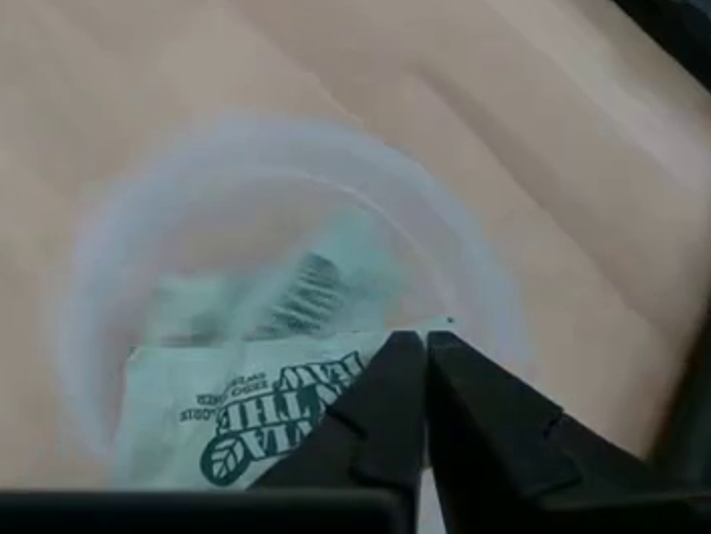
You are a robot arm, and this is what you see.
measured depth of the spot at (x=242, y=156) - 9 in
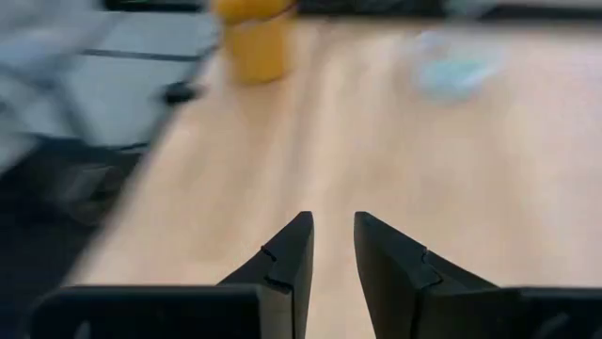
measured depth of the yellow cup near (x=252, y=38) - 15 in
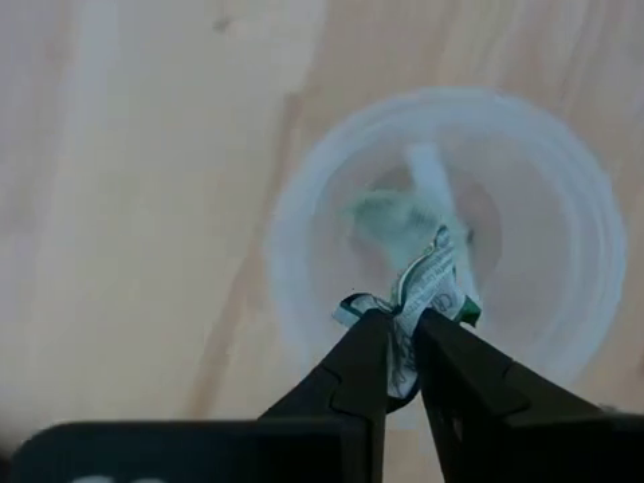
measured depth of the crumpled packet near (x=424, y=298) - 4 in
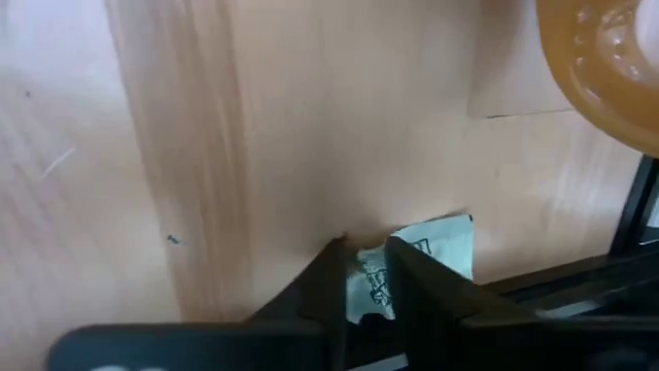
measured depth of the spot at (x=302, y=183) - 4 in
